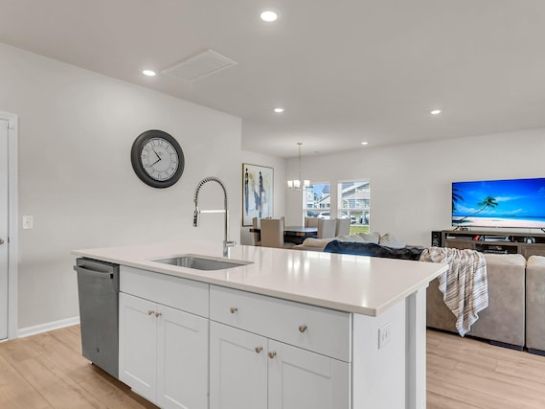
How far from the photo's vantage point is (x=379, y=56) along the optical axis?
10.2 feet

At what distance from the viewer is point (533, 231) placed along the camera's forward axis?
570cm

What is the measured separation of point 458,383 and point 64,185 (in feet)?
12.2

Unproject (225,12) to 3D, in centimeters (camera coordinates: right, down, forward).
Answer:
(-34, -138, 245)

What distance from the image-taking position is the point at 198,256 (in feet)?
7.42

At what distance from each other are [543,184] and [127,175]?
6.38m

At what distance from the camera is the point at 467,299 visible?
282 cm

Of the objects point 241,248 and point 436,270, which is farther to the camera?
point 241,248

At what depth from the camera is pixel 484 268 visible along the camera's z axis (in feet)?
9.25

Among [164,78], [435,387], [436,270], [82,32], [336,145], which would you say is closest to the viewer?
[436,270]

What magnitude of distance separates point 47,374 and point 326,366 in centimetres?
220

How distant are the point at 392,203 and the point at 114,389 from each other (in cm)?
634

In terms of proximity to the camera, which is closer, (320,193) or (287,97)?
(287,97)

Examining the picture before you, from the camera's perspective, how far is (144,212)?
398 centimetres

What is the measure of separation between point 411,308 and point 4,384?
2.59m

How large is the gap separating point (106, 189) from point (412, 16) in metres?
3.27

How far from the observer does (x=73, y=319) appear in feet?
11.2

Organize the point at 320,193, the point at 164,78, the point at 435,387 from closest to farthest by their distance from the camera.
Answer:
the point at 435,387, the point at 164,78, the point at 320,193

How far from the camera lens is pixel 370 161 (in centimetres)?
760

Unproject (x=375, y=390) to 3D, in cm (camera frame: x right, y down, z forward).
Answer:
(39, 71, 128)

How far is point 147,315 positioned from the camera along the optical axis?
1.90 meters

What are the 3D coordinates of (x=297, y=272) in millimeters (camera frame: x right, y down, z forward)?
(121, 329, 1638)

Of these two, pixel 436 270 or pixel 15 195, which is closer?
pixel 436 270
